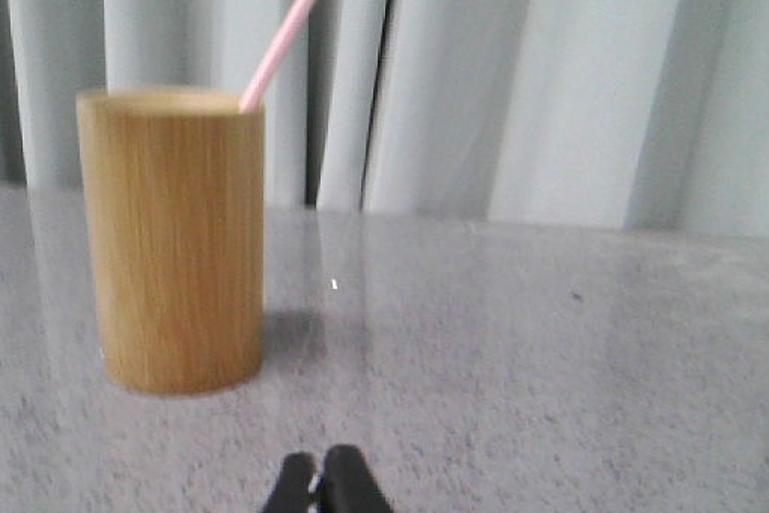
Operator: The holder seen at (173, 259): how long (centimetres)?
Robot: Around 15.0 cm long.
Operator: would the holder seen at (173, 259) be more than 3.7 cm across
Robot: yes
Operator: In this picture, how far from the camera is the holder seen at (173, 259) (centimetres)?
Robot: The camera is 32.0 cm from the holder seen at (173, 259).
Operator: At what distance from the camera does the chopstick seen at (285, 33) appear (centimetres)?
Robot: About 33.5 cm.
